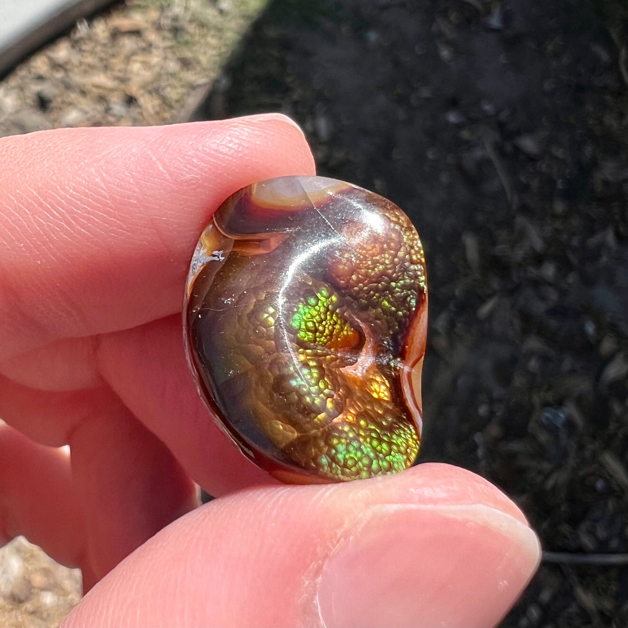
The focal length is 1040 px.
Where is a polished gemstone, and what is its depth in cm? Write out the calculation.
Pixel: (312, 327)
Edges: (284, 179), (337, 480)
Size in pixels = sqrt((337 - 284)**2 + (480 - 179)**2) = 306 px
Physical size ~ 2.4 cm
Depth = focal length * physical size / size in pixels = 1040 * 2.4 / 306 = 8.2 cm
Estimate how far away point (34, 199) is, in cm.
9.2
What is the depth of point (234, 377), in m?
0.079
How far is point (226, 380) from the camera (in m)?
0.079
